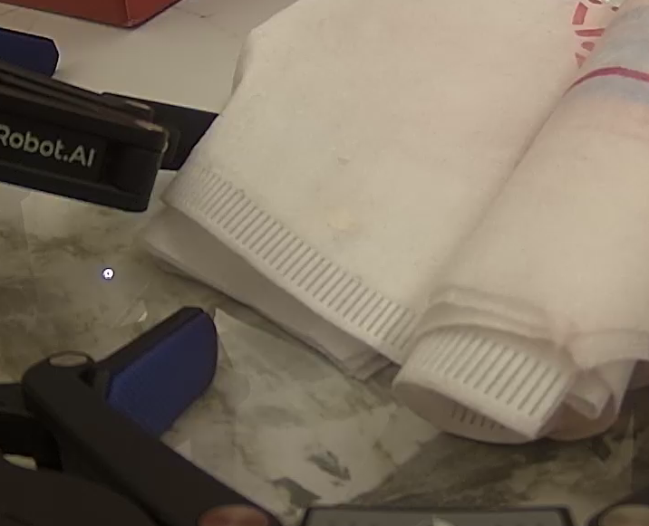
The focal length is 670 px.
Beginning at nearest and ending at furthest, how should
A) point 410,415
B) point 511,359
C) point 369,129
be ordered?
point 511,359 < point 410,415 < point 369,129

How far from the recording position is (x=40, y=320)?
0.172 meters

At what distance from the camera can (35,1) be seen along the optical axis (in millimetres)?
308

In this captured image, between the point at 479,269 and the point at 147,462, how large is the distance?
7.5cm

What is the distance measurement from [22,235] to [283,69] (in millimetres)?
95

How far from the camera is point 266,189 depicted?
0.164 meters

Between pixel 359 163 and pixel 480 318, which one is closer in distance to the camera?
pixel 480 318

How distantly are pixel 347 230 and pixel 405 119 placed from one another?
0.040 m

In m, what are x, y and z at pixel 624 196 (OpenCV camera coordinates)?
(0.059, -0.012, 0.124)

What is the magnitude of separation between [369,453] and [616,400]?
5.2 cm

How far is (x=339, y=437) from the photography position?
0.143 meters

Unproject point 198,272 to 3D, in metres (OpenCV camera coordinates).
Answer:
(-0.032, 0.003, 0.170)

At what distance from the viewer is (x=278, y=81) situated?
18.2 centimetres

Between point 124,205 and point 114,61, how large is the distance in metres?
0.149

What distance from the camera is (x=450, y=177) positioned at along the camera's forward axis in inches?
6.65

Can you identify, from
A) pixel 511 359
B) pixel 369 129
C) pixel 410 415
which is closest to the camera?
pixel 511 359

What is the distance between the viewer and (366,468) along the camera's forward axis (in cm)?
13.8

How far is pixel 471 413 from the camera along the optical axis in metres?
0.115

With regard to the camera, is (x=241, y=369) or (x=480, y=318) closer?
(x=480, y=318)

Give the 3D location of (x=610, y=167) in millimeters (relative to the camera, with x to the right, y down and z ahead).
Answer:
(58, -19, 129)

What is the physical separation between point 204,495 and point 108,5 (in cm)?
26.7

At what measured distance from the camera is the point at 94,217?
0.197 metres

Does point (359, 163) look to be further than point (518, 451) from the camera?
Yes
